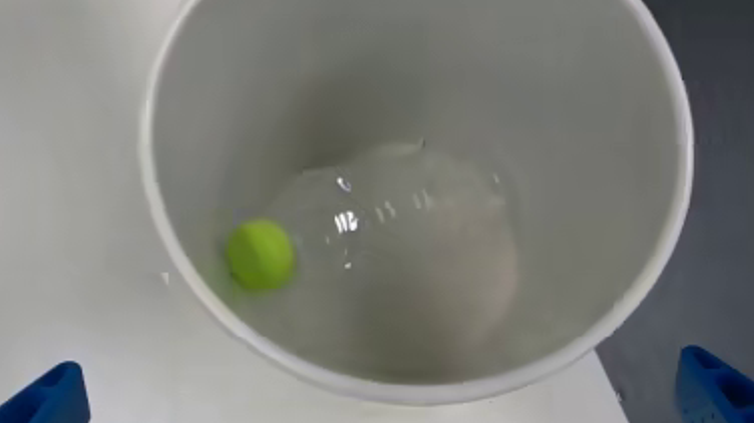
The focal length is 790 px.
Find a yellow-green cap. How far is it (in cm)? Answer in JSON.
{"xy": [253, 253], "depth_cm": 33.1}
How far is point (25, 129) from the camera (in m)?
0.54
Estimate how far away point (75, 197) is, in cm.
52.1
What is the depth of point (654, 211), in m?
0.30
